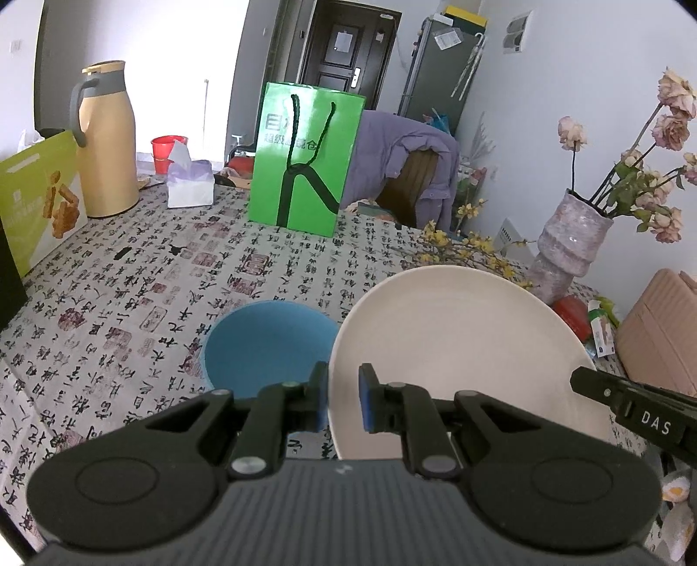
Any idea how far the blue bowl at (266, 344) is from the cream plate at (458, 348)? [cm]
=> About 23.3 centimeters apart.
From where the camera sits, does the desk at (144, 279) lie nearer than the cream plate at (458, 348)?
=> No
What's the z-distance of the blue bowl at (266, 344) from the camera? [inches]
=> Its depth is about 14.7 inches.
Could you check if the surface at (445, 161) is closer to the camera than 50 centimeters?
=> No
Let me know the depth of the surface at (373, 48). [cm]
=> Depth: 382.4 centimeters.
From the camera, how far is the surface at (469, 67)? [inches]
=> It's roughly 95.2 inches from the lens.
